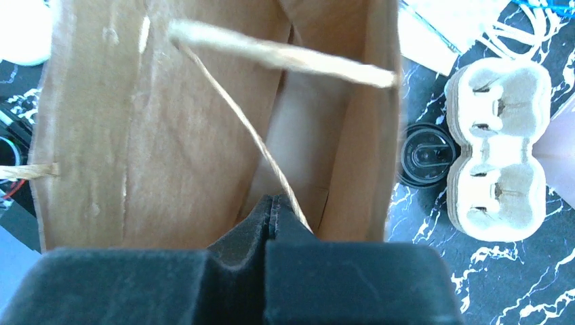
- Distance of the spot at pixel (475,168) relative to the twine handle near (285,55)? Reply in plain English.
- 14.5 in or so.
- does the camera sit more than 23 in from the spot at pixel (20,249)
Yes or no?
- no
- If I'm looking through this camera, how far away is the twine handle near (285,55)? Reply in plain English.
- About 3.1 in from the camera.
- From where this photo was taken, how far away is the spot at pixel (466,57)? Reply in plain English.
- Close to 15.7 in.
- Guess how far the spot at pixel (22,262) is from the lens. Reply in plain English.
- Estimated at 16.2 in.
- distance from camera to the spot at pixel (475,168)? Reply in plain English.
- About 14.3 in.
